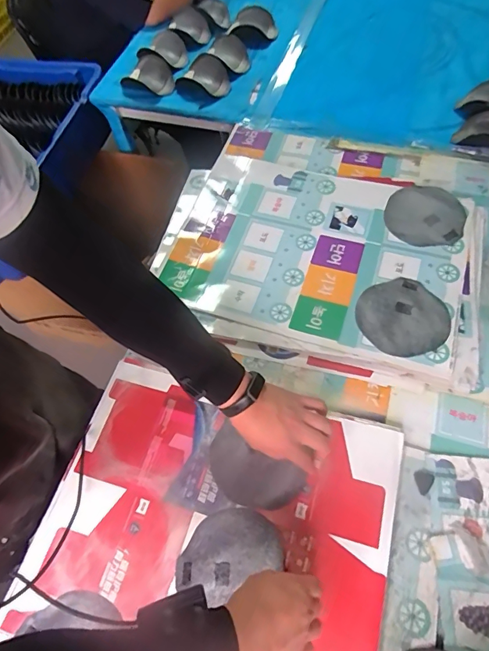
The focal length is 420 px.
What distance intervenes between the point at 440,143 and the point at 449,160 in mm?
90

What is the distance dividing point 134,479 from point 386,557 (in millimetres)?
365

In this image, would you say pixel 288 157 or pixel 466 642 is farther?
pixel 288 157

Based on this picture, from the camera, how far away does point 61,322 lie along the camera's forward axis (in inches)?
55.38

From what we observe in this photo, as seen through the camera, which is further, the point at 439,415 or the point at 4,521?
the point at 439,415

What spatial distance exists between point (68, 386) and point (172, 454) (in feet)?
0.845

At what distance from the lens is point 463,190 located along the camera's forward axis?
86.9 cm

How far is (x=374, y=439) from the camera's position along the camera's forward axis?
2.031 ft

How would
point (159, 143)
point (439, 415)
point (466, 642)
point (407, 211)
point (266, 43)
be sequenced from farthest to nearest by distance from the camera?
point (159, 143) > point (266, 43) > point (407, 211) > point (439, 415) > point (466, 642)

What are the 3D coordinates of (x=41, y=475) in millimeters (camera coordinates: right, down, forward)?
(-301, 223, 622)

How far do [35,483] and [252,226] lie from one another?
0.587 m

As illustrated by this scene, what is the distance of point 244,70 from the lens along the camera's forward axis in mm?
1155

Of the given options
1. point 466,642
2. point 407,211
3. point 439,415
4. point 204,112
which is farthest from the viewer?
point 204,112

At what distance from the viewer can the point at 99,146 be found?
1.277 m

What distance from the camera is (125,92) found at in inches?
44.87

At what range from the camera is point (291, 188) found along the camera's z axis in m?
0.902

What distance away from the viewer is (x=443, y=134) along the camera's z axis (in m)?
0.983

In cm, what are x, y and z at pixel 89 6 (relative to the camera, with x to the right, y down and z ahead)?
(-52.8, -108.7, 142.6)

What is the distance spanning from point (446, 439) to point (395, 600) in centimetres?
23.1

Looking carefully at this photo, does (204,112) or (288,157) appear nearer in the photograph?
(288,157)

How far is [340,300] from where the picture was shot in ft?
2.450

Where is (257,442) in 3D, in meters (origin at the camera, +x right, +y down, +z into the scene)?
(0.018, 0.155, 0.556)

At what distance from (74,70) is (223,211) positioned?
0.768 m
